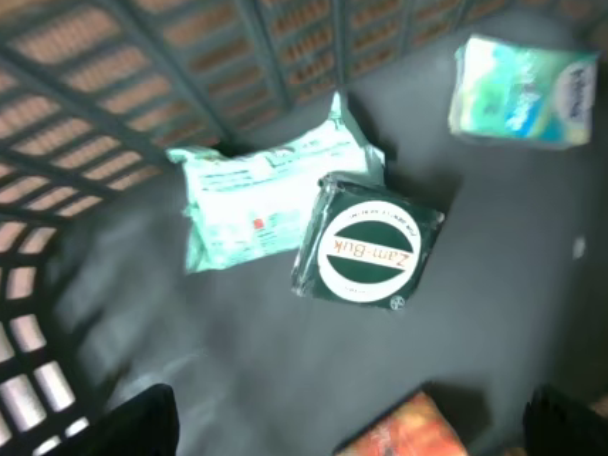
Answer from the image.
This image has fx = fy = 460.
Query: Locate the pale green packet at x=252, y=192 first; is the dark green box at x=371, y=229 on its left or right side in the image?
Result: right
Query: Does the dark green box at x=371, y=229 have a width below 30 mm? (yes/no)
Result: no
